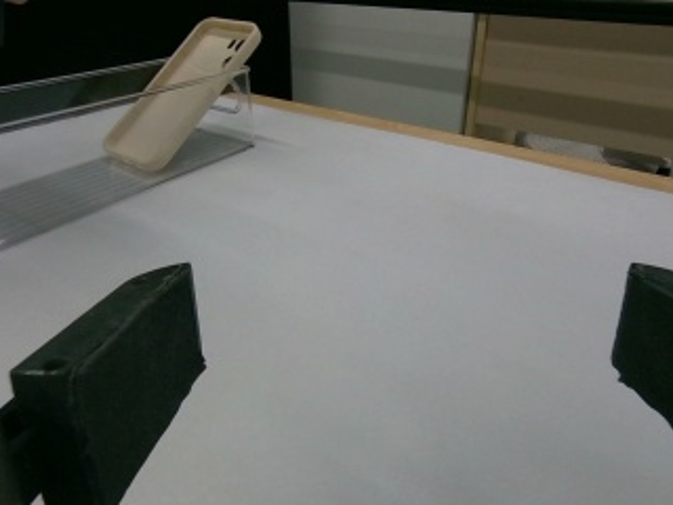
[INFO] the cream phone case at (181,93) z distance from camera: 39.7cm
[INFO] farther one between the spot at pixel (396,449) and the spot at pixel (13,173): The spot at pixel (13,173)
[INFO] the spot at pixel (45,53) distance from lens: 105.4cm
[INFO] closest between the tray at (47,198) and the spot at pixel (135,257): The spot at pixel (135,257)
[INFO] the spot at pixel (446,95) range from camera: 148.3cm
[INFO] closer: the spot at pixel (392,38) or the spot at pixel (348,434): The spot at pixel (348,434)
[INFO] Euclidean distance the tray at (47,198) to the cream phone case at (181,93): 13.4cm
